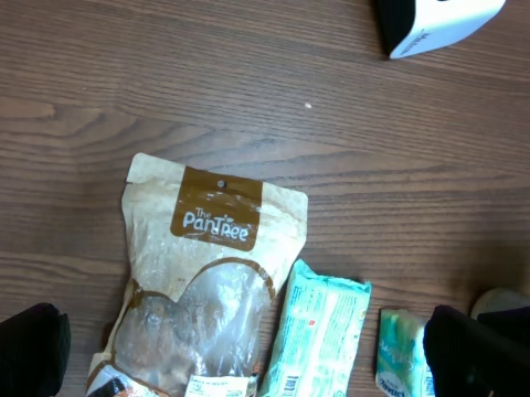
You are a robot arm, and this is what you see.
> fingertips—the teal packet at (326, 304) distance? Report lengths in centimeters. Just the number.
23.0
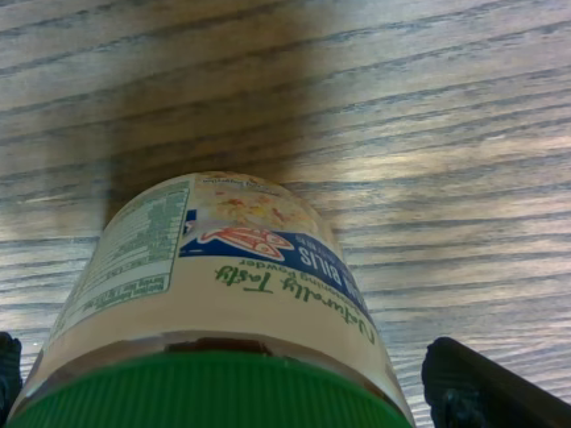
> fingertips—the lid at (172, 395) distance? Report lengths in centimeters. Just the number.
4.2
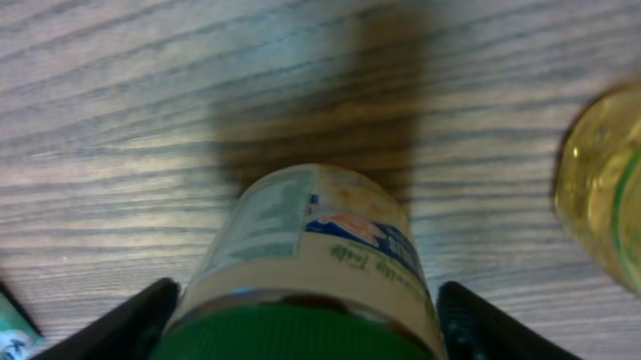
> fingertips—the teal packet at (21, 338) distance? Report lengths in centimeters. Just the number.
18.1
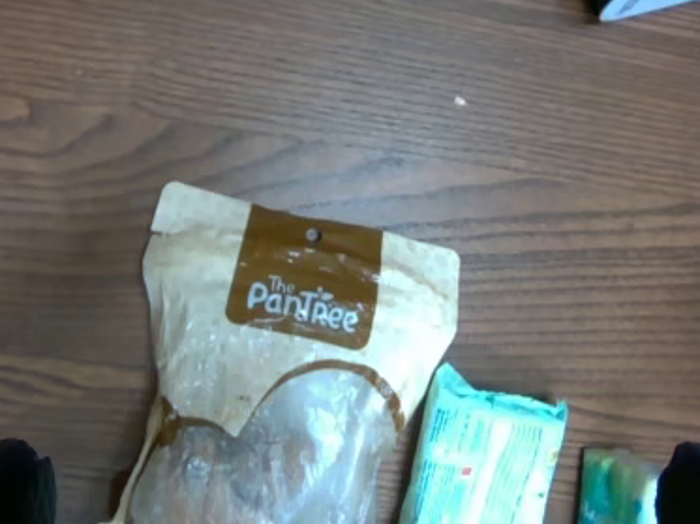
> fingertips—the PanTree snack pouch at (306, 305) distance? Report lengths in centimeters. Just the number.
19.2
